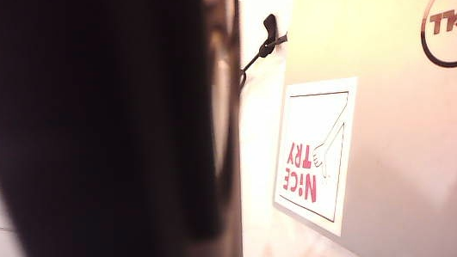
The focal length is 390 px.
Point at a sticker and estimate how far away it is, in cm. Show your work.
Location: (318, 107)
Endpoints: (307, 218), (321, 82)
Span in pixels = √((321 - 307)² + (218 - 82)²) = 137 px
Actual span ≈ 9.0 cm
Depth = focal length × actual span / span in pixels = 390 × 9.0 / 137 = 25.6 cm
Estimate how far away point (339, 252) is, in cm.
25.7
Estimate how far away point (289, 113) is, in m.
0.295
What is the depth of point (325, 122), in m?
0.247
